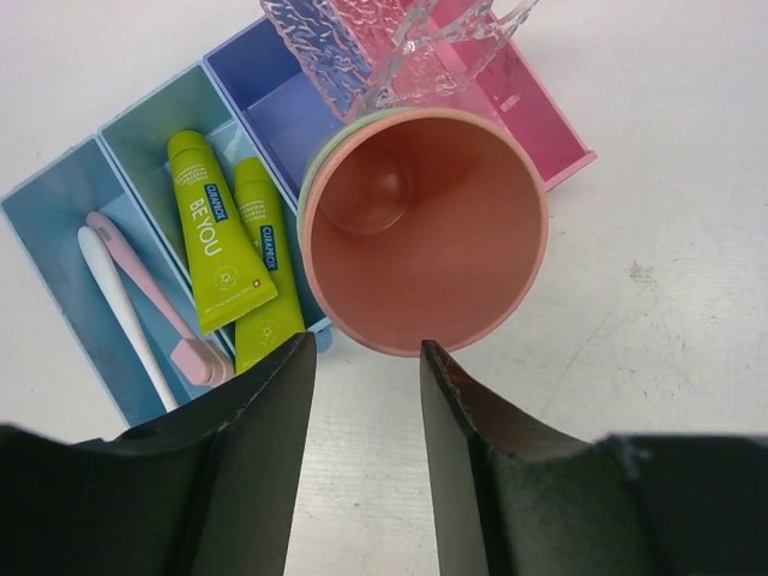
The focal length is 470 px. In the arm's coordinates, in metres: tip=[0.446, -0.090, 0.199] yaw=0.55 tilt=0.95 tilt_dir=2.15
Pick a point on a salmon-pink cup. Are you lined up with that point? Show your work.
Salmon-pink cup: at (423, 213)
Going straight down, the gripper lands at: (370, 344)
Error right in the image ≈ 0.021 m
Error up in the image ≈ 0.065 m
Image right, in the arm's axes = (cos(yaw), sin(yaw)) = (cos(0.55), sin(0.55)) = (0.853, 0.523)
Image up, in the arm's axes = (-sin(yaw), cos(yaw)) = (-0.523, 0.853)
Move = error right · image right + error up · image up = 0.021 · (0.853, 0.523) + 0.065 · (-0.523, 0.853) = (-0.016, 0.066) m
Target = tip + move = (0.446, -0.090) + (-0.016, 0.066) = (0.430, -0.024) m
Length of the move = √((-0.016)² + 0.066²) = 0.068 m
Lined up (within 0.02 m)? 0.068 ≥ 0.02, so no
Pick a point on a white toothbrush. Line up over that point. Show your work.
White toothbrush: at (94, 251)
Going straight down, the gripper lands at: (370, 344)
Error right in the image ≈ -0.191 m
Error up in the image ≈ 0.052 m
Image right, in the arm's axes = (cos(yaw), sin(yaw)) = (cos(0.55), sin(0.55)) = (0.853, 0.523)
Image up, in the arm's axes = (-sin(yaw), cos(yaw)) = (-0.523, 0.853)
Move = error right · image right + error up · image up = -0.191 · (0.853, 0.523) + 0.052 · (-0.523, 0.853) = (-0.190, -0.056) m
Target = tip + move = (0.446, -0.090) + (-0.190, -0.056) = (0.256, -0.146) m
Length of the move = √((-0.190)² + (-0.056)²) = 0.198 m
Lined up to begin with (within 0.02 m)? 0.198 ≥ 0.02, so no
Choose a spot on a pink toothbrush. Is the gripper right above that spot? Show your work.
Pink toothbrush: at (207, 366)
Going straight down, the gripper lands at: (370, 344)
Error right in the image ≈ -0.089 m
Error up in the image ≈ -0.015 m
Image right, in the arm's axes = (cos(yaw), sin(yaw)) = (cos(0.55), sin(0.55)) = (0.853, 0.523)
Image up, in the arm's axes = (-sin(yaw), cos(yaw)) = (-0.523, 0.853)
Move = error right · image right + error up · image up = -0.089 · (0.853, 0.523) + (-0.015) · (-0.523, 0.853) = (-0.068, -0.059) m
Target = tip + move = (0.446, -0.090) + (-0.068, -0.059) = (0.378, -0.149) m
Length of the move = √((-0.068)² + (-0.059)²) = 0.090 m
Lined up (within 0.02 m)? 0.090 ≥ 0.02, so no
